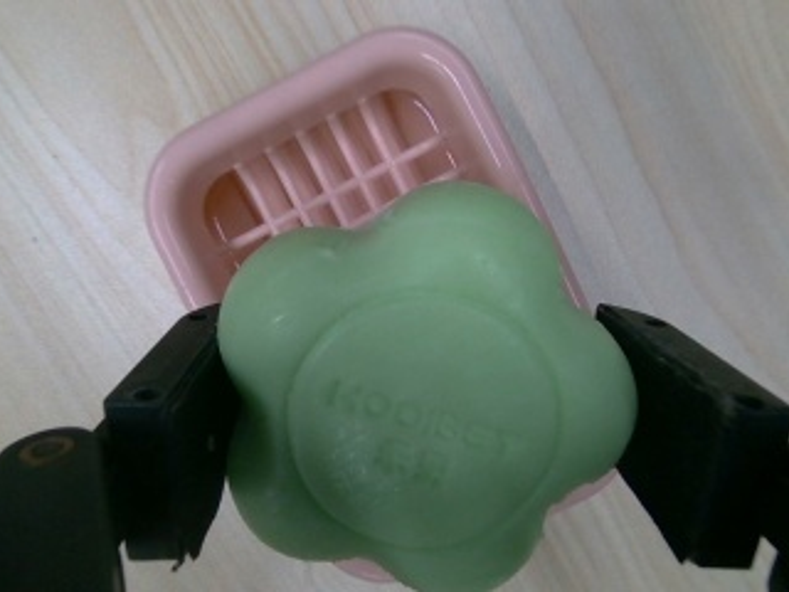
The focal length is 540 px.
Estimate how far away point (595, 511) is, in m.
0.162
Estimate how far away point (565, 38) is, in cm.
14.9
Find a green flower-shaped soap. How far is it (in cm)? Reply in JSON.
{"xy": [422, 398], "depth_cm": 6.5}
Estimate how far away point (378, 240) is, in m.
0.070
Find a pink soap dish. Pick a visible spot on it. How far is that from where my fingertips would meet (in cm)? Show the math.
Where the fingertips would meet: at (406, 326), depth ≈ 11.2 cm
Pink soap dish: at (336, 161), depth ≈ 14.5 cm
Ahead = object depth - fingertip depth = 14.5 - 11.2 = 3.3 cm
Right of the fingertips ≈ -1.6 cm
Down from the fingertips ≈ -4.3 cm
Distance = √(ahead² + right² + down²) = √(3.3² + (-1.6)² + (-4.3)²) = 5.7 cm
